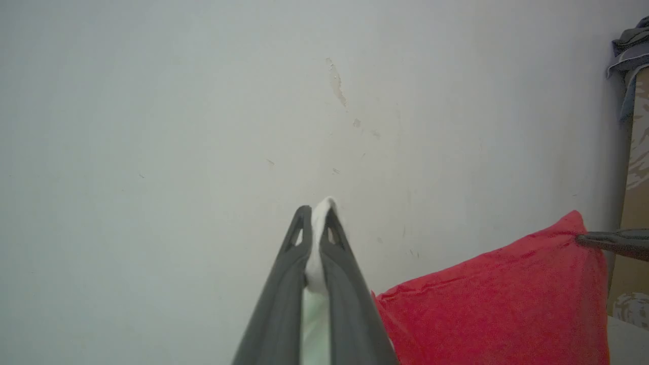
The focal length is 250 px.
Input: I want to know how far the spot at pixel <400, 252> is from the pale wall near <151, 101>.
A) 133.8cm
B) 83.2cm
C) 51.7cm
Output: C) 51.7cm
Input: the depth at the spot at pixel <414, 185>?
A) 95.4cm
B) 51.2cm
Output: B) 51.2cm
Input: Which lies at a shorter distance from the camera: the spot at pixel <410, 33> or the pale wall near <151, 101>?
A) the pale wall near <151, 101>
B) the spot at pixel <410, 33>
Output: A) the pale wall near <151, 101>
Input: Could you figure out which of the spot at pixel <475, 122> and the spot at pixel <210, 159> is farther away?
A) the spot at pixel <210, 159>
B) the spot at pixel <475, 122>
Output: B) the spot at pixel <475, 122>
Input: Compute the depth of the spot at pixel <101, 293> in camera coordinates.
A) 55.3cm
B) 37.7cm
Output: B) 37.7cm
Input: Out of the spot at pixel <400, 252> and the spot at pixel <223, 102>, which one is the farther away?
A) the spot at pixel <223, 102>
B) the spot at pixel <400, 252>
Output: B) the spot at pixel <400, 252>
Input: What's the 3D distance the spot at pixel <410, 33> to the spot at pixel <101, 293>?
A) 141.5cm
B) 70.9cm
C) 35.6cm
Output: B) 70.9cm
